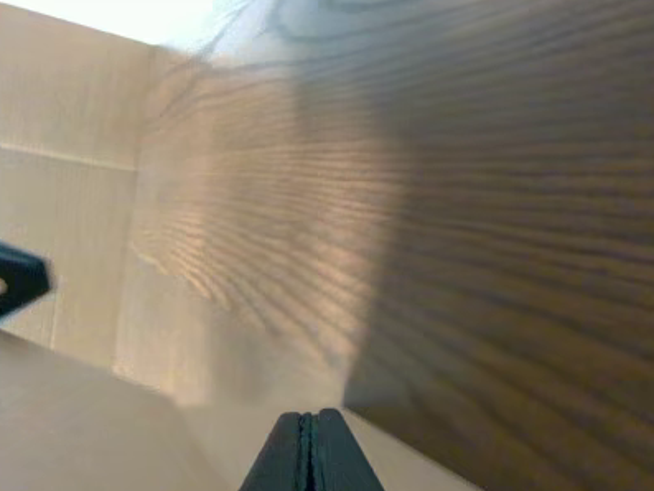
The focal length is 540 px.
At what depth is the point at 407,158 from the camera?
0.270m

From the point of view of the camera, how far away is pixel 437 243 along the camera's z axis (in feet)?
0.809

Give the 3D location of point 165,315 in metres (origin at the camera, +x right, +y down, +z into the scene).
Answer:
(-0.198, 0.086, 0.651)

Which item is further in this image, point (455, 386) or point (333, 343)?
point (333, 343)

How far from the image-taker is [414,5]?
276 mm

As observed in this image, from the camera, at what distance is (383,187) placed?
0.286 meters

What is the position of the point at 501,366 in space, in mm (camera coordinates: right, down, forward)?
(68, 47, 209)

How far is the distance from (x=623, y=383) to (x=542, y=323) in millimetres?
34

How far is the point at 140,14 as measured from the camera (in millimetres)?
897

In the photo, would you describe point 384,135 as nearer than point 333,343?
Yes

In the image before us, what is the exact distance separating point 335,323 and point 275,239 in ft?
0.340

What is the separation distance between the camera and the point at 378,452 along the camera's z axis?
0.257m

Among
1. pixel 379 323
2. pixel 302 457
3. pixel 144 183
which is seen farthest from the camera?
pixel 144 183

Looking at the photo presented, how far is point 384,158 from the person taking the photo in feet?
0.940

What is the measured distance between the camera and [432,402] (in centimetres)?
23.9

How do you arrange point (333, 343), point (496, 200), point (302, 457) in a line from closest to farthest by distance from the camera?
point (302, 457), point (496, 200), point (333, 343)

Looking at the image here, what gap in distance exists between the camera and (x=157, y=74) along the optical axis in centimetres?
81.0

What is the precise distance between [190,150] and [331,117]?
0.322 metres

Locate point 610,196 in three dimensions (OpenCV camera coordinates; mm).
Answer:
(93, -16, 177)

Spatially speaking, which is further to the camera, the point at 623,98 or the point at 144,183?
the point at 144,183

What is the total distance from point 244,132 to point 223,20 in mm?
163

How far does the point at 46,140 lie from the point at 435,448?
2.811 ft

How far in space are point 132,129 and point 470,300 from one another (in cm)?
82.3
